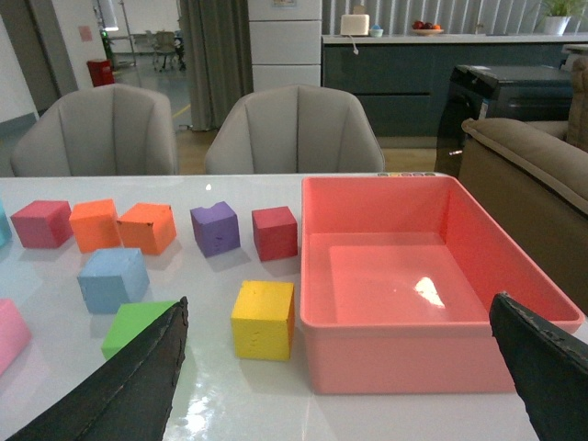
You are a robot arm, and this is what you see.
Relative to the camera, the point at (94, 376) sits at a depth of 7.1 cm.
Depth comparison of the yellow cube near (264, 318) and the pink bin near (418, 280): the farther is the pink bin.
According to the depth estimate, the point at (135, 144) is 103.0 cm from the camera.
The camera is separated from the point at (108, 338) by 35.3 cm.
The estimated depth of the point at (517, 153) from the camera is 126.8 cm.
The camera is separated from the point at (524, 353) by 8.5 cm.
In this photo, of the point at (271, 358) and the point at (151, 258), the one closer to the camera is the point at (271, 358).
